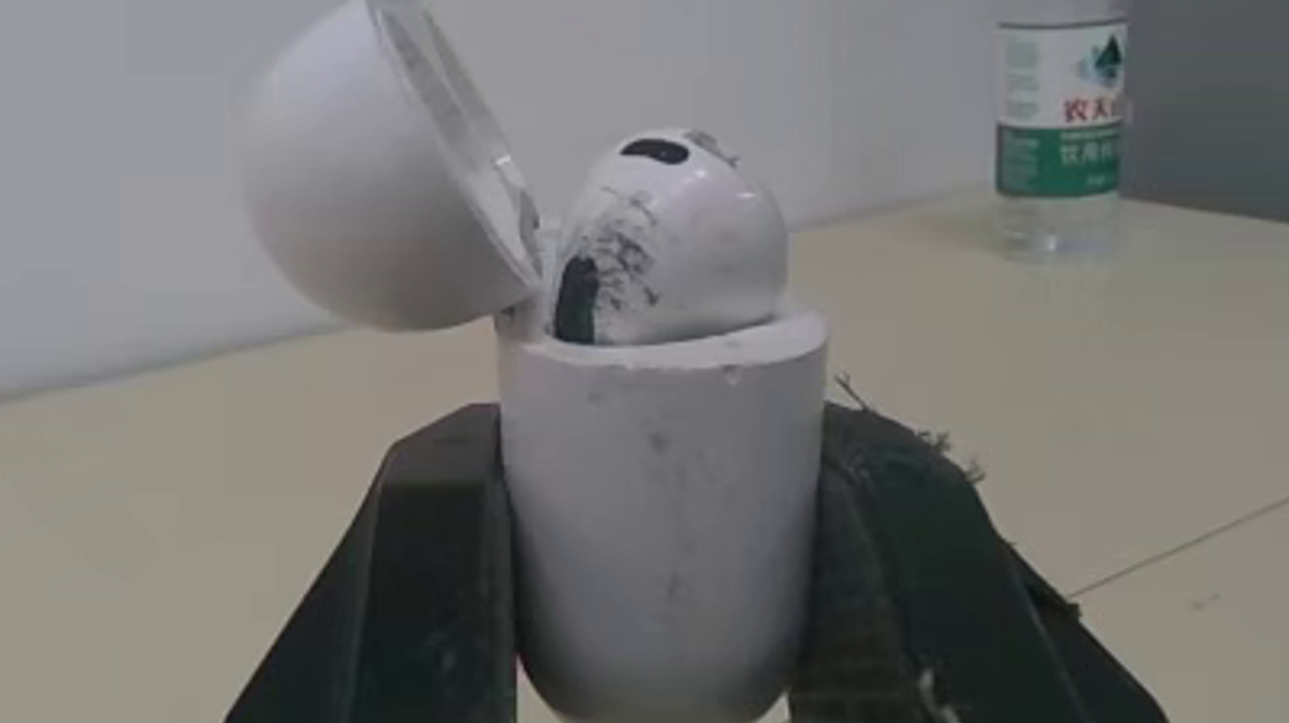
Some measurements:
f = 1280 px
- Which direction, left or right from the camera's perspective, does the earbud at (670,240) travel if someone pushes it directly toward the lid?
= left
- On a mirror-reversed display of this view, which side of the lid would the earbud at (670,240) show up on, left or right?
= left
